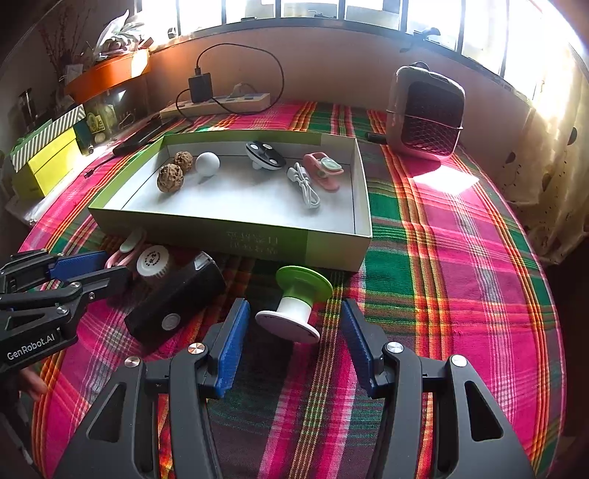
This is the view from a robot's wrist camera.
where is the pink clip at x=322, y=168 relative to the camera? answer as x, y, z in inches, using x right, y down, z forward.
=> (1.1, -2.8, 7.9)
